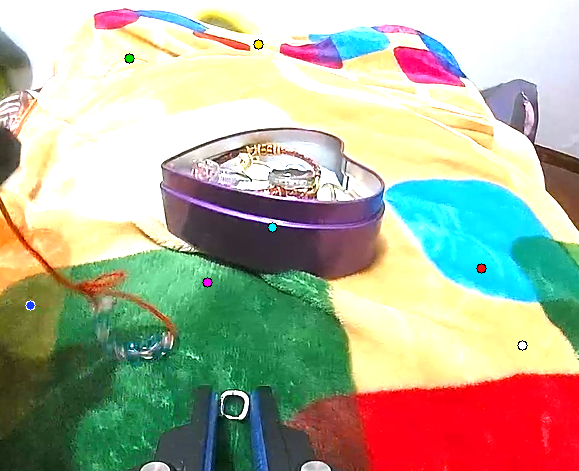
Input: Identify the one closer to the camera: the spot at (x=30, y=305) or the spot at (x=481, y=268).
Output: spot at (x=30, y=305)
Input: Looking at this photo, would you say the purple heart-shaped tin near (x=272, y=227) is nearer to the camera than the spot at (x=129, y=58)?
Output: Yes.
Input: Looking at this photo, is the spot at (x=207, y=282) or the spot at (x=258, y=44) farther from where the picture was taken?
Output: spot at (x=258, y=44)
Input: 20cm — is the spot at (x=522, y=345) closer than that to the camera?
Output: Yes.
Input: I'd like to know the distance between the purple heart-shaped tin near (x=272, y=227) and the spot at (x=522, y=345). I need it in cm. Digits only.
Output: 11.1
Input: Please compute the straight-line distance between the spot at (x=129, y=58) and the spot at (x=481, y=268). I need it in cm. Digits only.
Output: 60.0
